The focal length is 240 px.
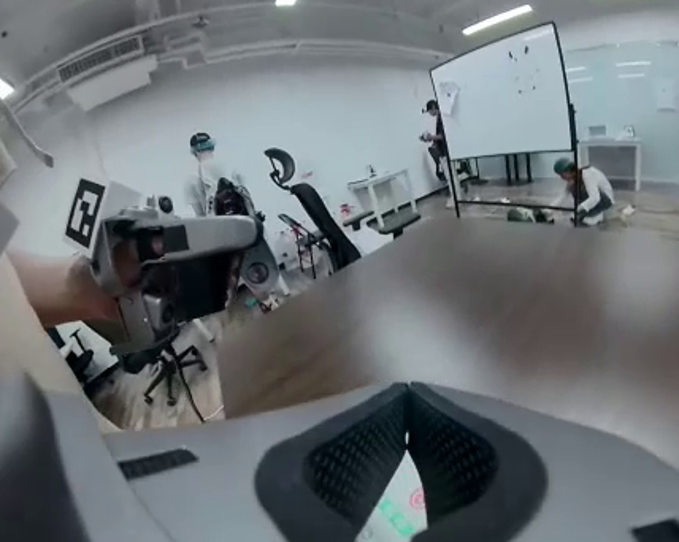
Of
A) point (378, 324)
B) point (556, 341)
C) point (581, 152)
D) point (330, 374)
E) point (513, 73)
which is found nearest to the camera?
point (556, 341)

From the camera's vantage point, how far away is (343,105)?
11.047 feet

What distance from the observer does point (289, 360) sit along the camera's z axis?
1.348 feet

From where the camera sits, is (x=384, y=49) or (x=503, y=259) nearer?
(x=503, y=259)

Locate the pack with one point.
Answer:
[391, 528]

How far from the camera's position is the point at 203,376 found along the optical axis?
1.949 meters

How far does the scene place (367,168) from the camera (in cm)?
375.4

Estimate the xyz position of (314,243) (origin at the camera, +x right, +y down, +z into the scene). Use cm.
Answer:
(-27.0, -29.7, 263.9)

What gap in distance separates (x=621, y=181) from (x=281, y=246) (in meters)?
5.400

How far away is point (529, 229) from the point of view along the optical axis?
48.0 centimetres

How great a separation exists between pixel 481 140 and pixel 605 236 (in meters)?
1.763

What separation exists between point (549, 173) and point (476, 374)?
5.149 m

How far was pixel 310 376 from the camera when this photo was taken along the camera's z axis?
1.169 ft

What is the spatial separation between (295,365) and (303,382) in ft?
0.157

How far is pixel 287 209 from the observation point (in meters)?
3.367

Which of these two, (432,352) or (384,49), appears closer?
(432,352)

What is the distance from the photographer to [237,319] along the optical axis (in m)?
2.653

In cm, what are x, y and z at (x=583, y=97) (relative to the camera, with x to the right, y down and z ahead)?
(369.1, -294.1, 201.3)
